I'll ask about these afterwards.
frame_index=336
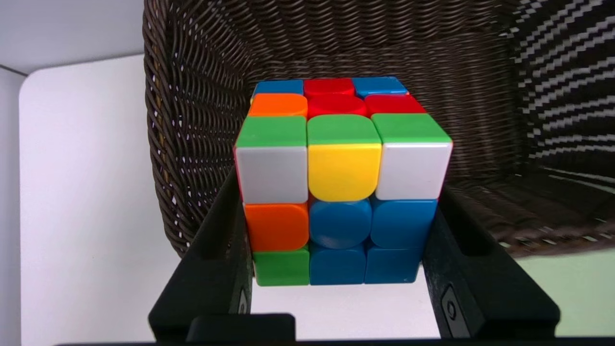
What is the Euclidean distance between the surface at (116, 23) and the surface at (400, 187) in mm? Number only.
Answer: 294
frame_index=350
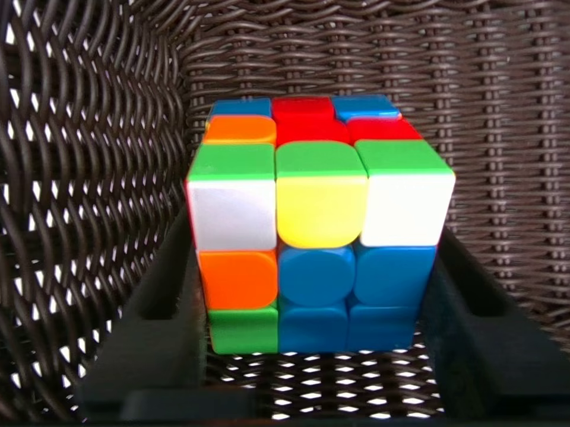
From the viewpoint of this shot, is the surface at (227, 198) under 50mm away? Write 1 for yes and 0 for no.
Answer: 0
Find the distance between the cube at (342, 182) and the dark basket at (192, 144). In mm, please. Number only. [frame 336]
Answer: 151
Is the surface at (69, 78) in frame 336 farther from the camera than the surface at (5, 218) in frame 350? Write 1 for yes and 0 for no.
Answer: 1
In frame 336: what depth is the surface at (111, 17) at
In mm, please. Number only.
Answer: 256
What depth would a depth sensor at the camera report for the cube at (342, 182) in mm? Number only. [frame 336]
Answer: 91
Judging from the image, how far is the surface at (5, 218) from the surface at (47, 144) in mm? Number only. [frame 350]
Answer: 24
